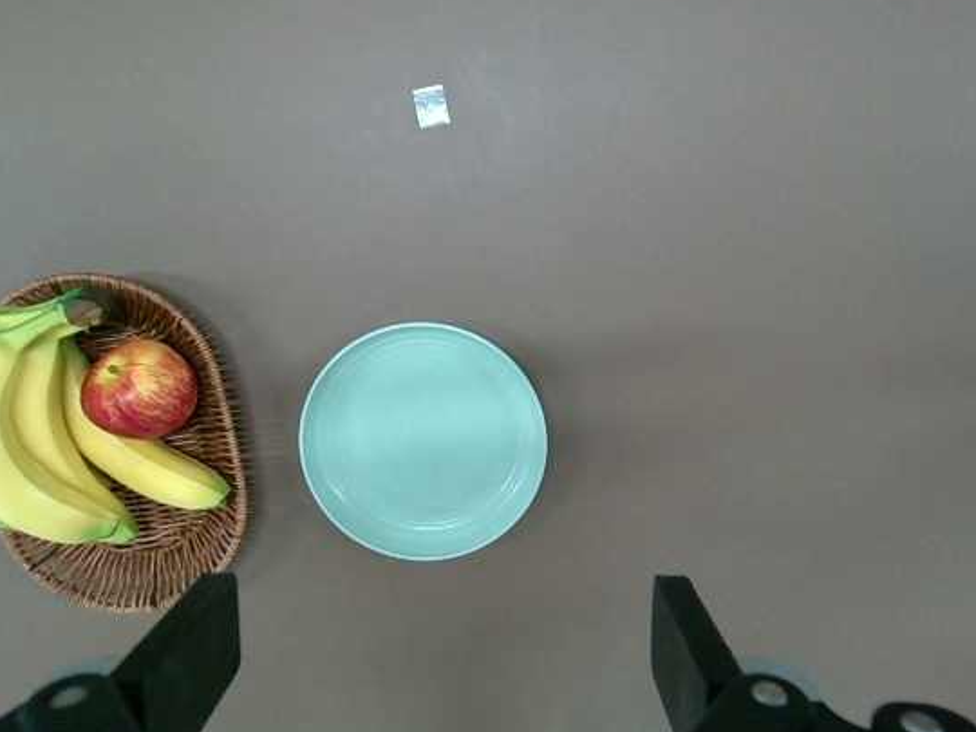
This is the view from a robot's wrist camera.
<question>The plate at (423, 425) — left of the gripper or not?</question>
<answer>Yes.</answer>
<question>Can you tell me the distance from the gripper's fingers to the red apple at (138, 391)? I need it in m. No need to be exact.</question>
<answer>0.41</answer>
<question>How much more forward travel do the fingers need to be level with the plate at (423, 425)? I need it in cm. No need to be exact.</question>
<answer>41</answer>
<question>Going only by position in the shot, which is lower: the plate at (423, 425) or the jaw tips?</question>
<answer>The jaw tips.</answer>
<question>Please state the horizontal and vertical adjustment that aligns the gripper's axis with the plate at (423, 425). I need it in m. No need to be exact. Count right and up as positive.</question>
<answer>(-0.05, -0.06)</answer>
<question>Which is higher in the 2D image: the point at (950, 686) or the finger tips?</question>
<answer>The finger tips.</answer>
